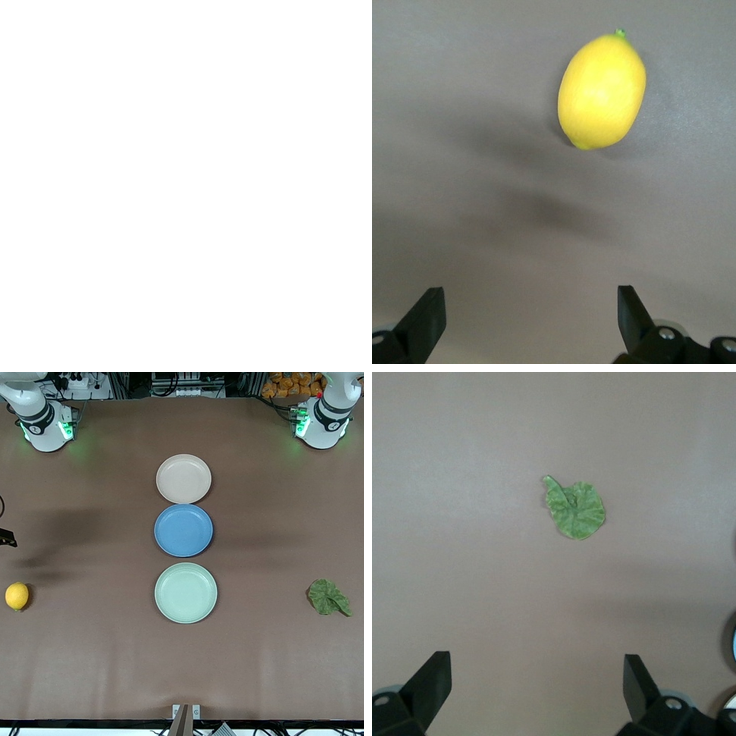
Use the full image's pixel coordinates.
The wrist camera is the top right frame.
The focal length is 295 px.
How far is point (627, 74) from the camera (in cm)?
18.7
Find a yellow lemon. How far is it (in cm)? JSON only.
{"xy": [601, 91], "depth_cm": 18.6}
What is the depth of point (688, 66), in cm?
23.0
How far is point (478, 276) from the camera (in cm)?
29.7
